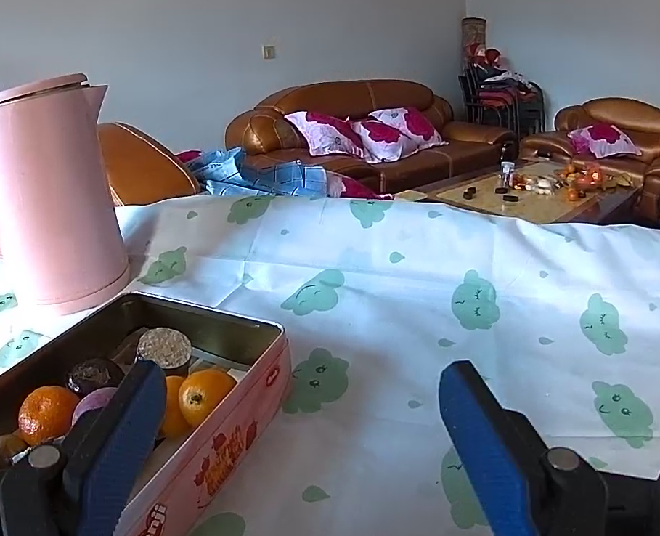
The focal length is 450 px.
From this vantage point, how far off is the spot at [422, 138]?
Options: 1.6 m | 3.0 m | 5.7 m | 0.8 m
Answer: 3.0 m
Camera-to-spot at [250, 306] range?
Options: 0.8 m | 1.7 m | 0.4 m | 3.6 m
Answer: 0.4 m
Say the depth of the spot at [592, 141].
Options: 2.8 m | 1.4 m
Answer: 2.8 m
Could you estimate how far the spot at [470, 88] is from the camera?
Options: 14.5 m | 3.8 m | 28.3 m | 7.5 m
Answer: 3.8 m
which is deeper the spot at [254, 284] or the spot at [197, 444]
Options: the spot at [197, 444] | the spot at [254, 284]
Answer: the spot at [254, 284]
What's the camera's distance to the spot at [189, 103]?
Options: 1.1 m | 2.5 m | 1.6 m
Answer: 2.5 m
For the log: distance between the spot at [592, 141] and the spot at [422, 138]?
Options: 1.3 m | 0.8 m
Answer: 1.3 m
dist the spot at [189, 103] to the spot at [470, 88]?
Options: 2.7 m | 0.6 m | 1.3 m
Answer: 2.7 m
